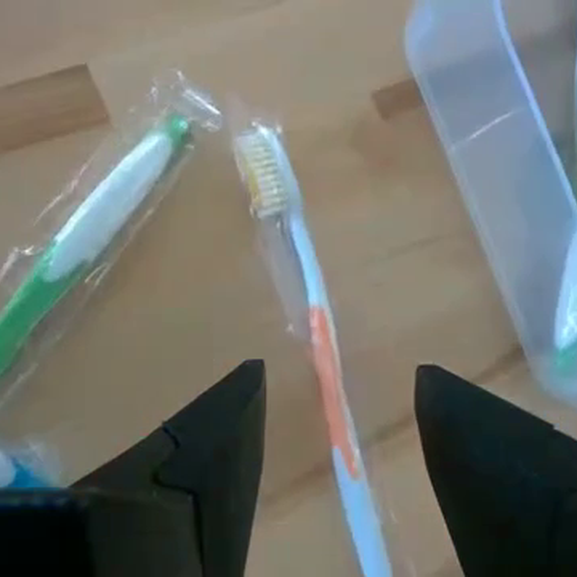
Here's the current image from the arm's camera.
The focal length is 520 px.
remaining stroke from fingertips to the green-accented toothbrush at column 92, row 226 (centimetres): 6.9
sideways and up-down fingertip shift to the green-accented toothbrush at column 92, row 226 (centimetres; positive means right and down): -7.6, -1.8
